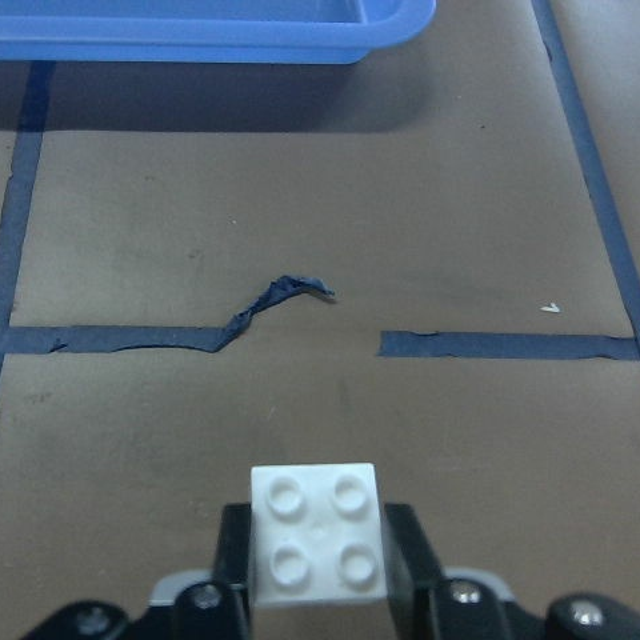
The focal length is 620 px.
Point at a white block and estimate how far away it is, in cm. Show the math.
Location: (315, 512)
Edges: (315, 466), (319, 602)
Size in the image = sqrt((319 - 315)^2 + (602 - 466)^2) = 136 px
Physical size ≈ 3.2 cm
Depth = focal length * physical size / size in the image = 620 * 3.2 / 136 = 14.6 cm
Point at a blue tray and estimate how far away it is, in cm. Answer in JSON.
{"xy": [336, 32], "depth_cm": 24.5}
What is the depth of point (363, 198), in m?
0.253
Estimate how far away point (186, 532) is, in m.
0.191
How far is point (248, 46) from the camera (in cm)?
23.9
